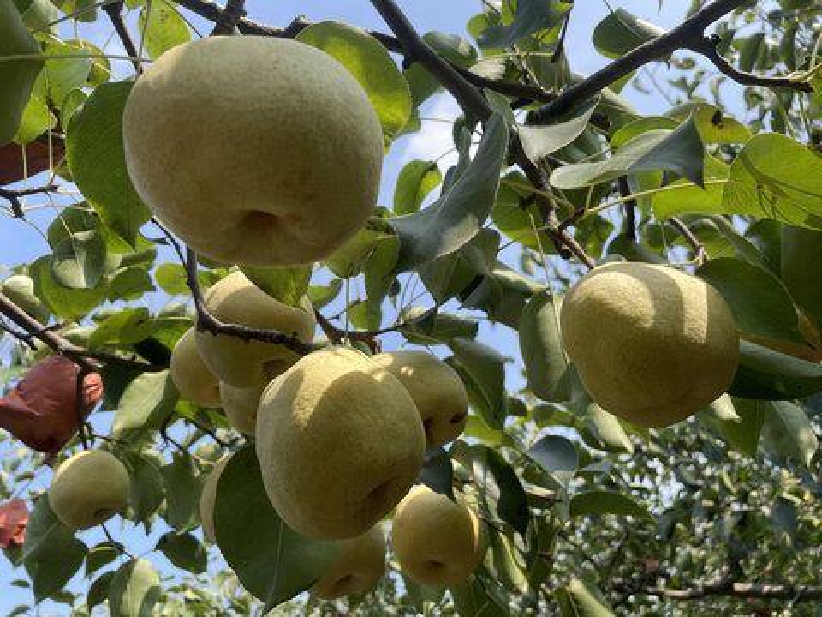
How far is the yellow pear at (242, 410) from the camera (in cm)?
47.5
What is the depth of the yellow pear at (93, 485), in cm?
72.1
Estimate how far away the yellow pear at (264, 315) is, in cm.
45.6
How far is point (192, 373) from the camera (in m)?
0.535
